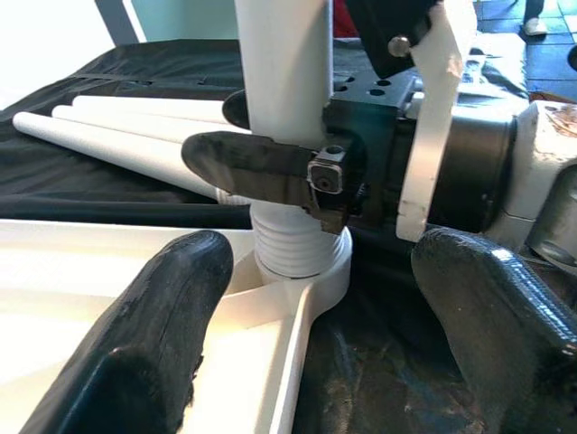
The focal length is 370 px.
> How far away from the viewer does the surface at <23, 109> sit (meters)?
Roughly 0.543 m.
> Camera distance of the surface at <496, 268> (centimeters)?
6.9 cm.
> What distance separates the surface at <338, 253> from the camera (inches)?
Approximately 7.8 in.
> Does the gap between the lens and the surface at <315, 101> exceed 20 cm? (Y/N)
N.
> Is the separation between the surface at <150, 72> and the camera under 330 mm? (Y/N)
N.
